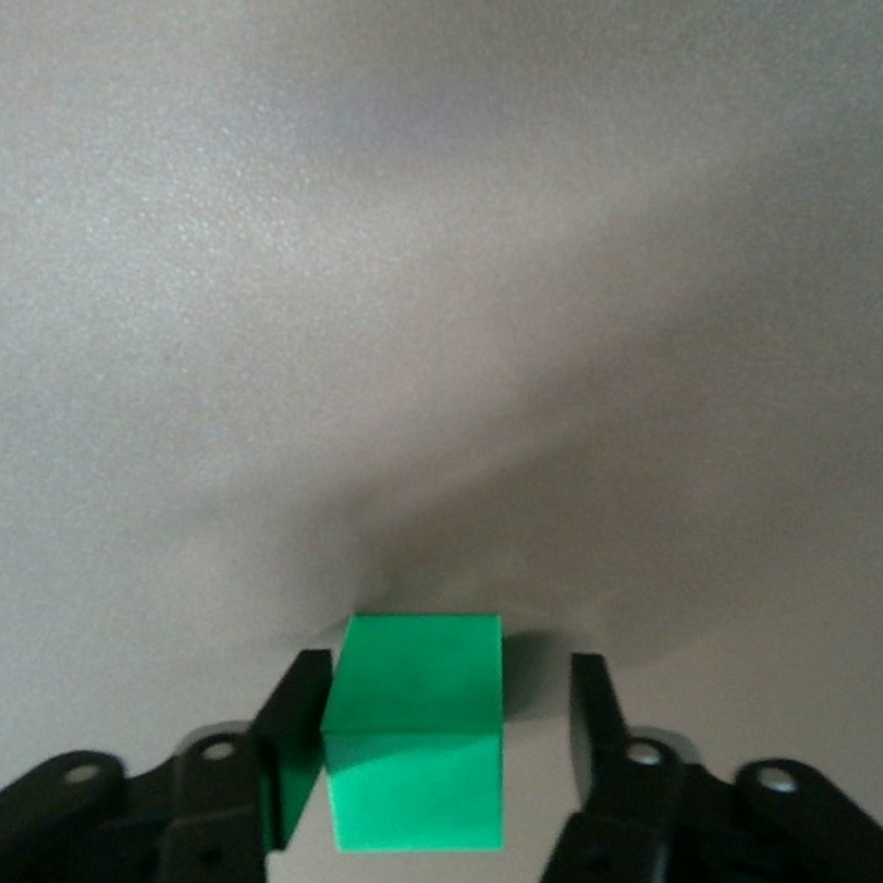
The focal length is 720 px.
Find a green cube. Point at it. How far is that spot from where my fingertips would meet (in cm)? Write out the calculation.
Where the fingertips would meet: pixel (450, 718), depth ≈ 16.4 cm
Green cube: pixel (412, 709), depth ≈ 13.6 cm
Forward = object depth − fingertip depth = 13.6 − 16.4 = -2.8 cm
Right of the fingertips ≈ -0.5 cm
Down from the fingertips ≈ -1.3 cm
Distance = √(forward² + right² + down²) = √((-2.8)² + (-0.5)² + (-1.3)²) = 3.1 cm
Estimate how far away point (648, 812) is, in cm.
9.8
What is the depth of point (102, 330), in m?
0.133
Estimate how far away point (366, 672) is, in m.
0.144
